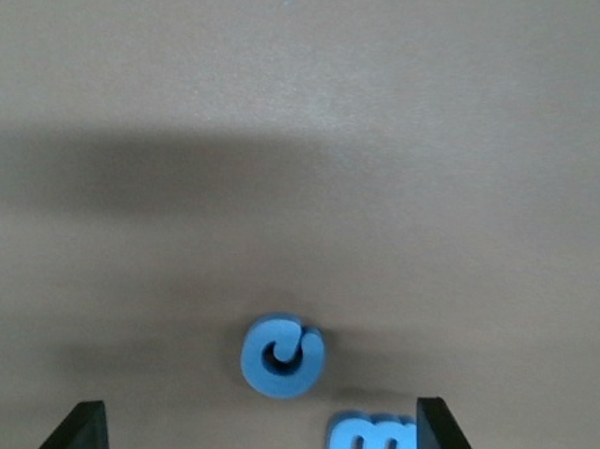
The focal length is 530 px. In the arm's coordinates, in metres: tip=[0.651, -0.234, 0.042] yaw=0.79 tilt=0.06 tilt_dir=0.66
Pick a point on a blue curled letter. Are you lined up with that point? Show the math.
Blue curled letter: pixel (284, 352)
Spot straight below the gripper: (262, 357)
Error right in the image ≈ 0.008 m
Error up in the image ≈ 0.001 m
Image right, in the arm's axes = (cos(yaw), sin(yaw)) = (cos(0.79), sin(0.79)) = (0.704, 0.710)
Image up, in the arm's axes = (-sin(yaw), cos(yaw)) = (-0.710, 0.704)
Move = error right × image right + error up × image up = 0.008 × (0.704, 0.710) + 0.001 × (-0.710, 0.704) = (0.005, 0.006) m
Goal = tip + move = (0.651, -0.234) + (0.005, 0.006) = (0.656, -0.228) m
Length of the move = √(0.005² + 0.006²) = 0.008 m
Lined up (within 0.02 m)? 0.008 < 0.02, so yes
